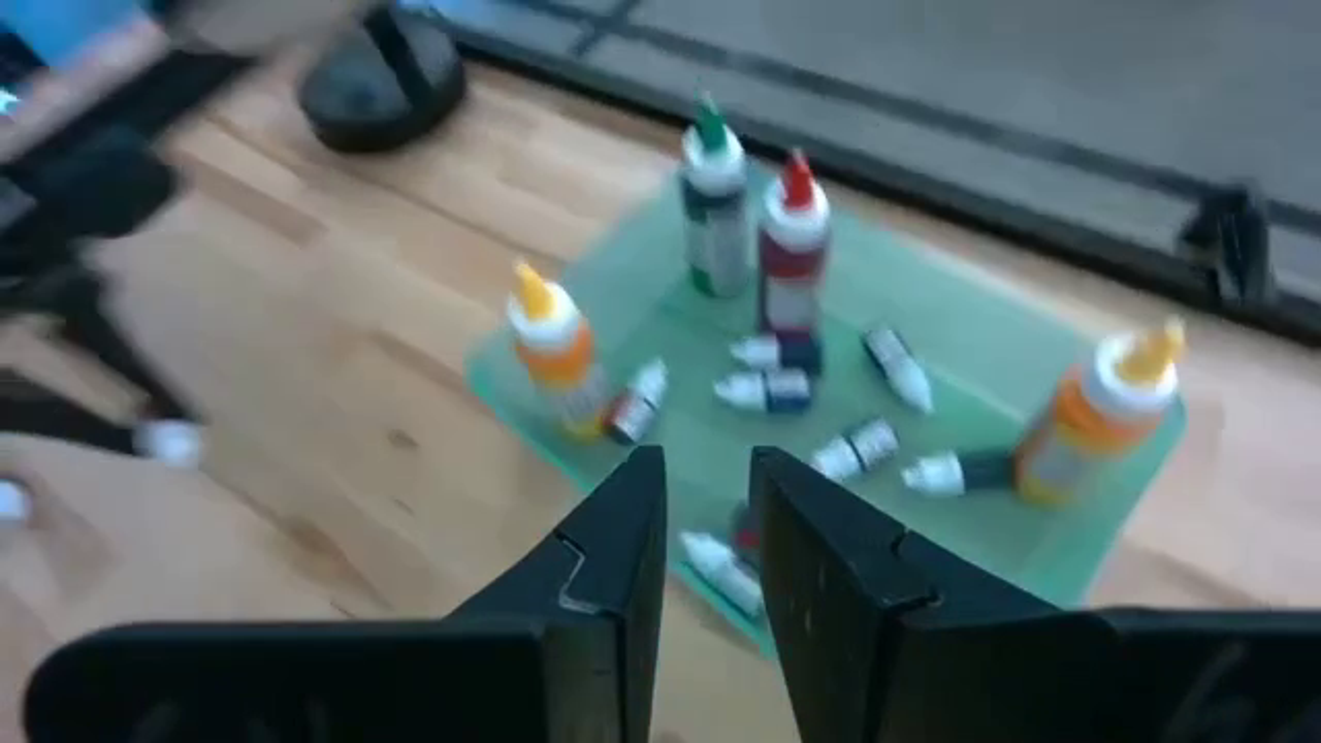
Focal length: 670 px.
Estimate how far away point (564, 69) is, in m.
0.508
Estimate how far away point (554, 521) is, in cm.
33.6
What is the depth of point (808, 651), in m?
0.086
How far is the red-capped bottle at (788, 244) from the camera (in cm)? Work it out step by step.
Real size ≈ 3.0 cm
Edges: (760, 244), (826, 246)
Size in the image = √((826 − 760)² + (246 − 244)²) = 66 px
Depth = focal length × real size ÷ size in the image = 670 × 3.0 ÷ 66 = 30.5 cm
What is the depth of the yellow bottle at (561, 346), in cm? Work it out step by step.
Real size ≈ 3.2 cm
Edges: (527, 368), (589, 330)
Size in the image = √((589 − 527)² + (368 − 330)²) = 73 px
Depth = focal length × real size ÷ size in the image = 670 × 3.2 ÷ 73 = 29.4 cm
